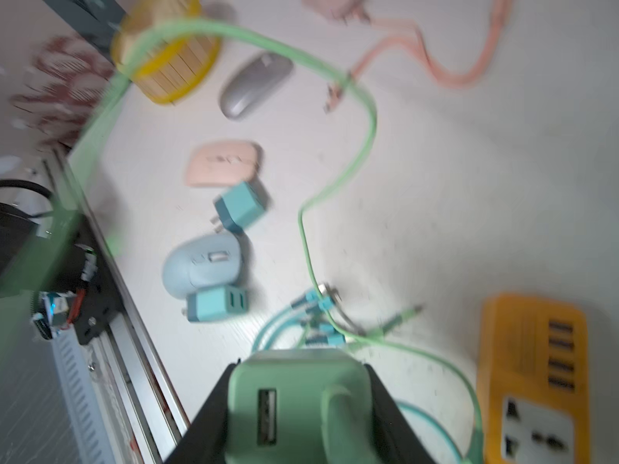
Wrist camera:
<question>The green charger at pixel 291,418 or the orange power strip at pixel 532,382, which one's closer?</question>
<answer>green charger</answer>
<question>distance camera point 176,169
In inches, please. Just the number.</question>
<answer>14.7</answer>
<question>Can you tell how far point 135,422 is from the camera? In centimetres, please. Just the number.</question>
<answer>28.1</answer>
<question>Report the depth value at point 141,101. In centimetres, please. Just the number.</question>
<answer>45.2</answer>
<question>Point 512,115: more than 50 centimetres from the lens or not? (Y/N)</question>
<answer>N.</answer>
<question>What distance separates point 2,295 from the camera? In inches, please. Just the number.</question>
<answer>10.7</answer>
